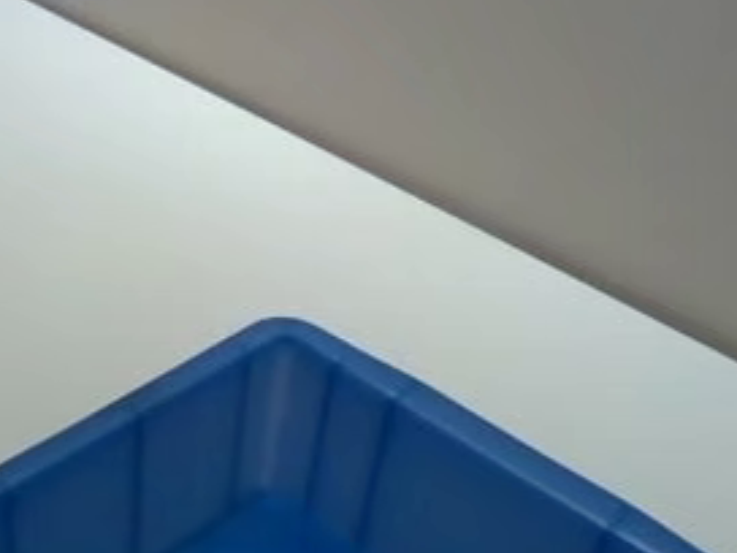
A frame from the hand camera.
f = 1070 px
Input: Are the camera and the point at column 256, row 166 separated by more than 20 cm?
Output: Yes
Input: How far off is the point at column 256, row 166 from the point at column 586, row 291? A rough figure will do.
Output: 18 cm
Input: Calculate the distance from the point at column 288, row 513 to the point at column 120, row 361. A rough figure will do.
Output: 11 cm
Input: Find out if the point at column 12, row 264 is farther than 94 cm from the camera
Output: No
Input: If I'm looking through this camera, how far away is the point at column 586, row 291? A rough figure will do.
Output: 53 cm
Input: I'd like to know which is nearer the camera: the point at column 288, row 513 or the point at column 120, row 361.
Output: The point at column 288, row 513
